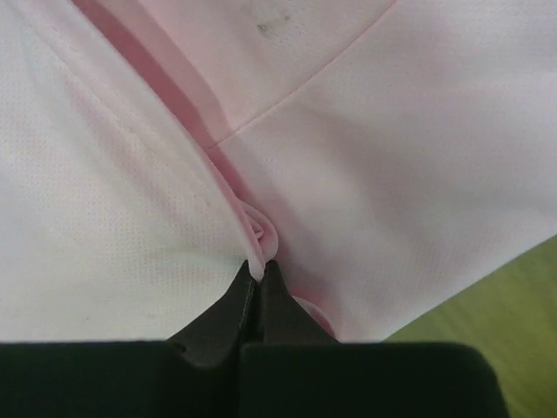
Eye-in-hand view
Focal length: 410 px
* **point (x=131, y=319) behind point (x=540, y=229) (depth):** 2.5 cm.
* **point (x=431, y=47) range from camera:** 11.2 cm.
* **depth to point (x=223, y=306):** 10.0 cm.
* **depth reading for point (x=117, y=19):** 11.8 cm.
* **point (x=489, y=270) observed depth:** 14.0 cm.
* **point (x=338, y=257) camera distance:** 14.0 cm.
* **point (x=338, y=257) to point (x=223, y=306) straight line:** 5.3 cm.
